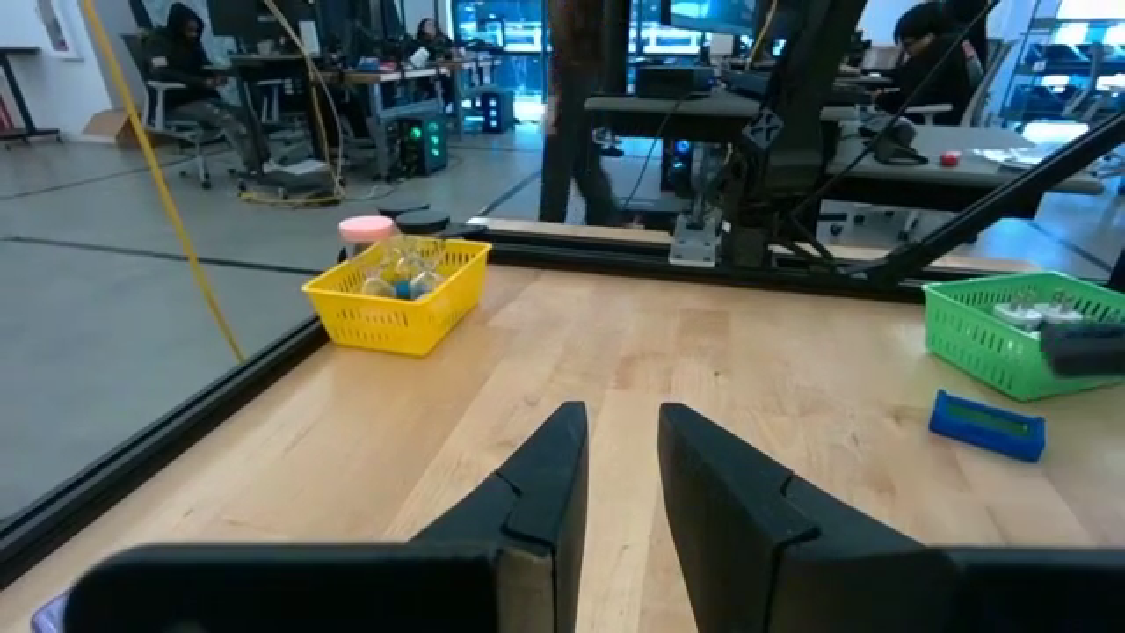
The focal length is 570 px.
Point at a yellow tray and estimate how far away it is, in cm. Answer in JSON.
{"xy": [380, 324], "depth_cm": 46.6}
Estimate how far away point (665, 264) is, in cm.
63.0
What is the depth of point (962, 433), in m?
0.378
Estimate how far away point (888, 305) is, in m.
0.575
